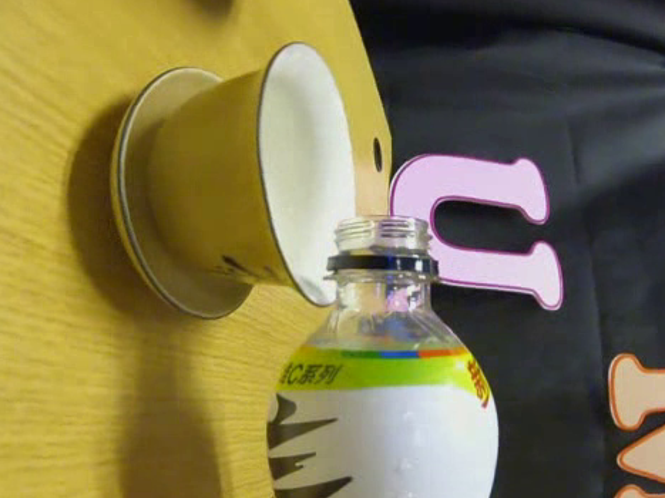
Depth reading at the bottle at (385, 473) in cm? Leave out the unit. 8.7
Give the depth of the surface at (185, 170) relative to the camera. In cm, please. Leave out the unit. 11.9
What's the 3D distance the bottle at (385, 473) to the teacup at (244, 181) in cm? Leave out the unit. 8.4
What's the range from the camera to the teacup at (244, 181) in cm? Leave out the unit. 11.1
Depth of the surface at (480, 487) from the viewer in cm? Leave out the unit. 9.3
